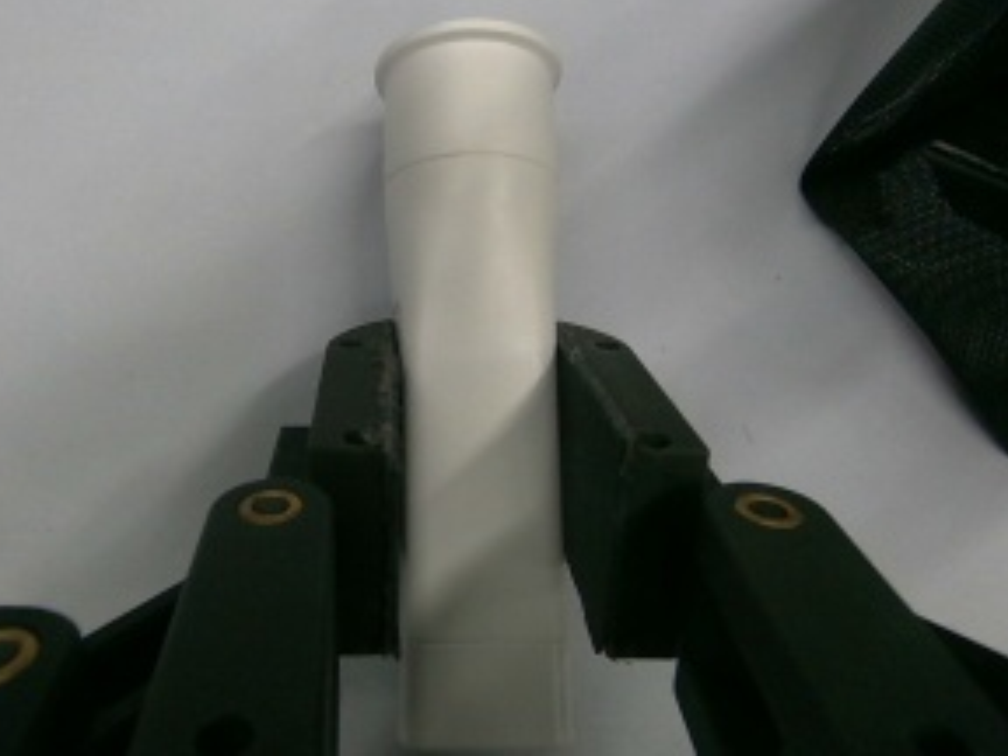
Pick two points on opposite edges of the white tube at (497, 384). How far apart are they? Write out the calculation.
Actual size ≈ 1.7 cm
Endpoints: (408, 386), (555, 384)
Size in the image = √((555 − 408)² + (386 − 384)²) = 147 px
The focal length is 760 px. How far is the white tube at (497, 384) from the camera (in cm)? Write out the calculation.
Depth = focal length × actual size ÷ size in the image = 760 × 1.7 ÷ 147 = 8.8 cm
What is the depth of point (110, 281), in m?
0.12
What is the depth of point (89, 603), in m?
0.11
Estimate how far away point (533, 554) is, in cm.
8.4
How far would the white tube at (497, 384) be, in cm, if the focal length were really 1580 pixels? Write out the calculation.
Depth = focal length × actual size ÷ size in the image = 1580 × 1.7 ÷ 147 = 18.3 cm
